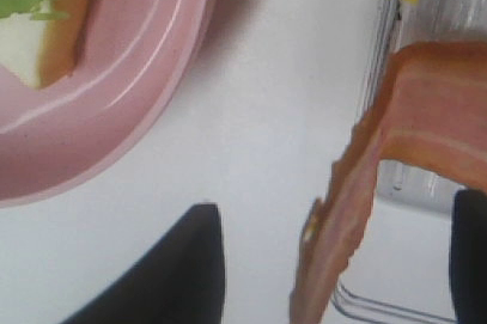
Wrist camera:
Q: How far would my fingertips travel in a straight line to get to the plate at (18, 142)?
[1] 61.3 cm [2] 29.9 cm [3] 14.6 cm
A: [3] 14.6 cm
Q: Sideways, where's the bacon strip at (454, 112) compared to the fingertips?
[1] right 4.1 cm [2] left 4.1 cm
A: [1] right 4.1 cm
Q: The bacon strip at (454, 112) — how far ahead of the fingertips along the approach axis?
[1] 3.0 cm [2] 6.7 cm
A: [2] 6.7 cm
